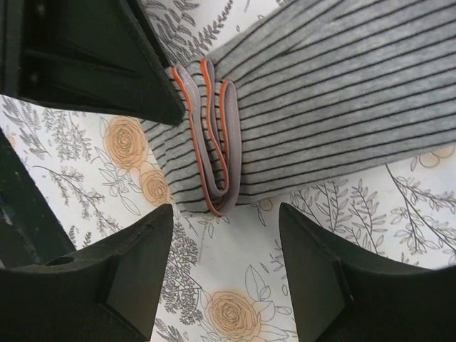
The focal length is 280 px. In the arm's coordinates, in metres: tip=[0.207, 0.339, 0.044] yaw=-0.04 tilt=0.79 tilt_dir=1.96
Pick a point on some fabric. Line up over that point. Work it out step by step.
Fabric: pixel (344, 83)
Where the gripper would land: (225, 210)
Offset right in the image ≈ 0.054 m
Offset up in the image ≈ 0.064 m
Image right, in the arm's axes = (cos(yaw), sin(yaw)) = (cos(-0.04), sin(-0.04)) = (0.999, -0.040)
Image up, in the arm's axes = (-sin(yaw), cos(yaw)) = (0.040, 0.999)
Move = offset right × image right + offset up × image up = 0.054 × (0.999, -0.040) + 0.064 × (0.040, 0.999) = (0.057, 0.062) m
New position = tip + move = (0.207, 0.339) + (0.057, 0.062) = (0.264, 0.401) m
Length of the move = √(0.057² + 0.062²) = 0.084 m
Lined up before the move (within 0.02 m)? 0.084 ≥ 0.02, so no
